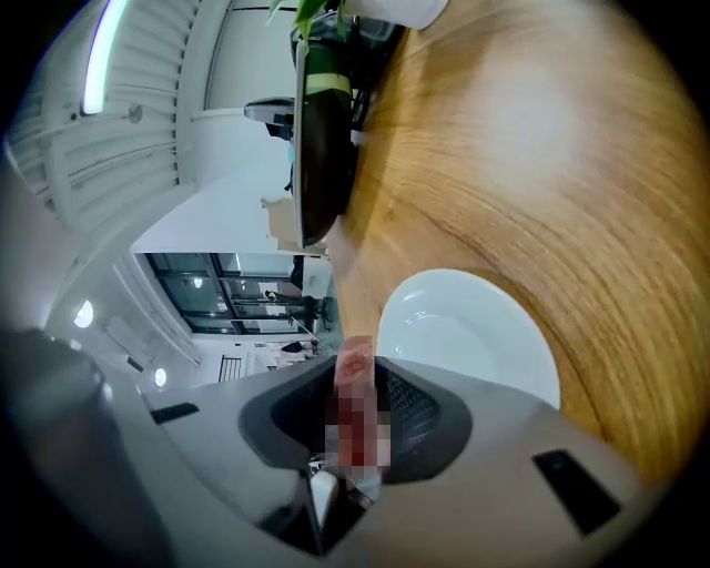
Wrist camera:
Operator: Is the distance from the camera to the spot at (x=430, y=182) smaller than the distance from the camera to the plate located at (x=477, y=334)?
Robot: no
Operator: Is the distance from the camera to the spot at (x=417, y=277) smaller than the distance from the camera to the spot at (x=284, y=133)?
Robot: yes
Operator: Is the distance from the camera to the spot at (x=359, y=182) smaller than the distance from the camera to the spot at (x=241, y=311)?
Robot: yes
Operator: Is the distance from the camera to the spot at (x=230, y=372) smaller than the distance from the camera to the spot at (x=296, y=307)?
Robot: no
